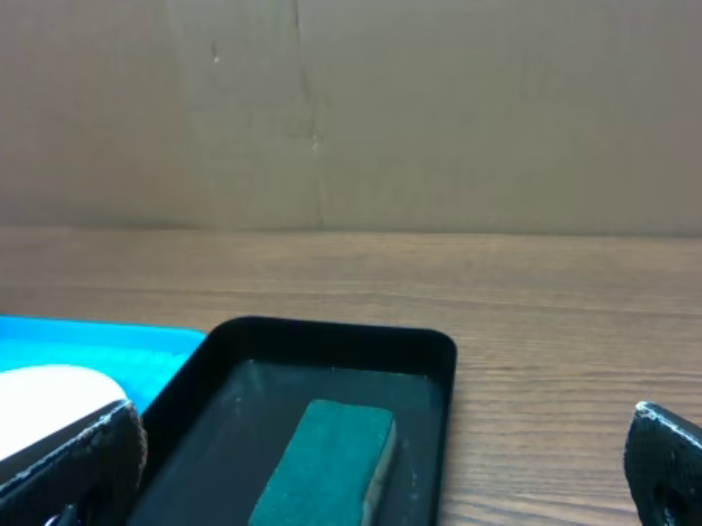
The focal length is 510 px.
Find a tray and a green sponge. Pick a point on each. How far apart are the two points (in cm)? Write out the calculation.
Tray: pixel (270, 363), depth ≈ 40.3 cm
Green sponge: pixel (326, 481), depth ≈ 26.8 cm
Difference in the image plane ≈ 6.7 cm
Depth difference = 40.3 − 26.8 = 13.5 cm
Distance = √(difference in the image plane² + depth difference²) = √(6.7² + 13.5²) = 15.1 cm
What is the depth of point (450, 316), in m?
0.460
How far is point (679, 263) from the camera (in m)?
0.526
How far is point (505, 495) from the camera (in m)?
0.288
